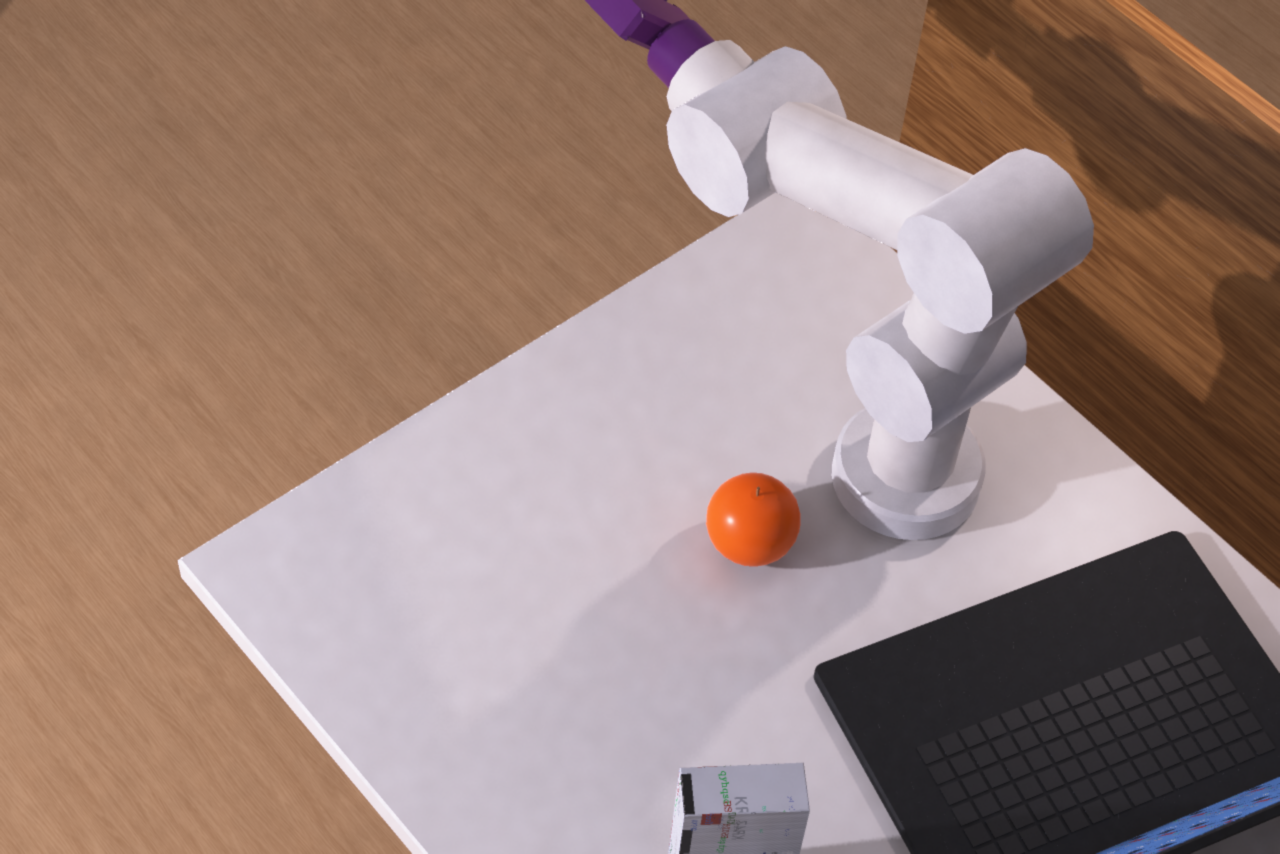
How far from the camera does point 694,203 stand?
3.326 m

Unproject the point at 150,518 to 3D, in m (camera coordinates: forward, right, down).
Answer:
(2.963, -0.634, 0.118)

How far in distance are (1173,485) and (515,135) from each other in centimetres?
145.9

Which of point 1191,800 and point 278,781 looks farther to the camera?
point 278,781

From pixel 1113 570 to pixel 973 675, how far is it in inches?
6.40

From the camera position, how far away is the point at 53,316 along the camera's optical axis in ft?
10.331

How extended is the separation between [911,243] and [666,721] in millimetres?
431

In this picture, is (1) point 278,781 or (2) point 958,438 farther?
(1) point 278,781

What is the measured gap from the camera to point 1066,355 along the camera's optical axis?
2.233 metres

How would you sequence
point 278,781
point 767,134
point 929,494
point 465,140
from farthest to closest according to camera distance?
point 465,140, point 278,781, point 929,494, point 767,134

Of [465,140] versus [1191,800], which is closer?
[1191,800]

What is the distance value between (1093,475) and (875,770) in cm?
36.0

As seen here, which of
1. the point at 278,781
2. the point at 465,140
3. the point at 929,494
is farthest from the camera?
the point at 465,140

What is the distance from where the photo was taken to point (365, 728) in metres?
1.790

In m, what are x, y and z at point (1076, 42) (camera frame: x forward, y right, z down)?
(1.982, 0.378, -0.333)

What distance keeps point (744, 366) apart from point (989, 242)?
1.445ft

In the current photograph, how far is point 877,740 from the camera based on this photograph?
1.791 m

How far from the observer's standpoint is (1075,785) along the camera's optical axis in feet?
5.825

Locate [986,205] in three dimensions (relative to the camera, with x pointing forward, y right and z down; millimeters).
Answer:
(1627, 246, -157)

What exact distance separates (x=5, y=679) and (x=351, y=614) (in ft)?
3.677

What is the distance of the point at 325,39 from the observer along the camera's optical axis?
348.6 centimetres

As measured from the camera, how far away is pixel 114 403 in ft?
10.064

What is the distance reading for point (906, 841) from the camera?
1.747m
